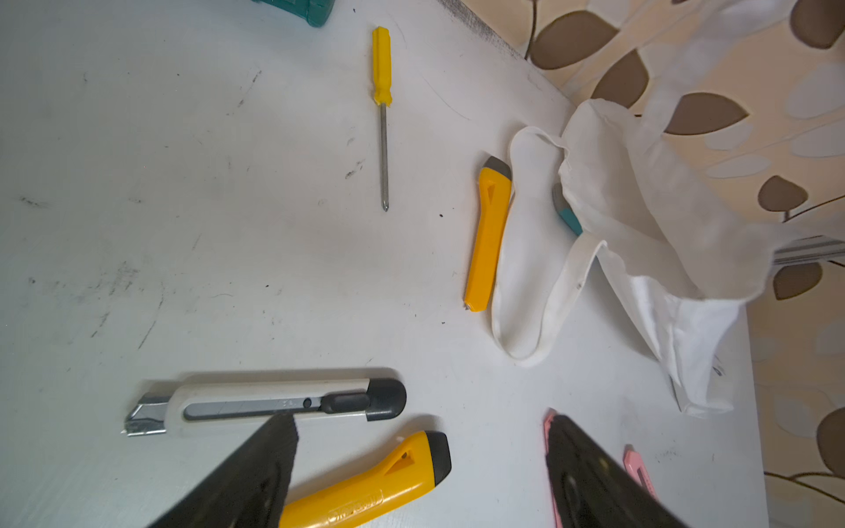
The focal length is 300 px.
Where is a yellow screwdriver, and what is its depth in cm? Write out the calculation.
Location: (383, 97)
Edge pixels: (381, 27), (386, 211)
Span in the image = sqrt((386 - 381)^2 + (211 - 27)^2) = 184 px
Actual span ≈ 16.4 cm
Distance from the camera = focal length * actual span / span in the image = 300 * 16.4 / 184 = 26.7 cm
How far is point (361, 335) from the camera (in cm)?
23.2
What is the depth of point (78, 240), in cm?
16.9
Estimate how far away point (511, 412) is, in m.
0.283
